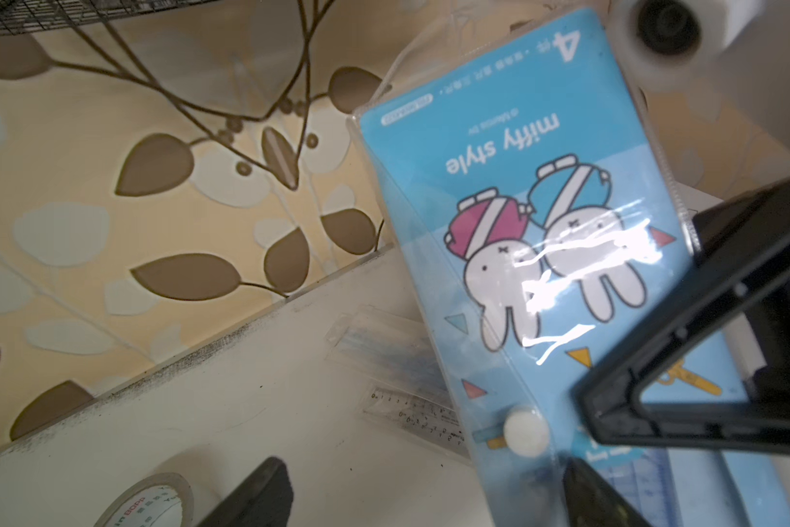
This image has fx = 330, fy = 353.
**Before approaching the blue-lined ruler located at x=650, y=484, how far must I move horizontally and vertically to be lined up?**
Right: 67 mm, down: 3 mm

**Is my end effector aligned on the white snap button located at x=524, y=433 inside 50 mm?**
Yes

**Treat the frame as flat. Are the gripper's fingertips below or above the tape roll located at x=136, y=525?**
Above

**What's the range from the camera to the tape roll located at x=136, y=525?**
Approx. 303 mm

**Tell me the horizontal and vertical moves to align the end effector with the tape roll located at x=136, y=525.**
Left: 270 mm, down: 232 mm

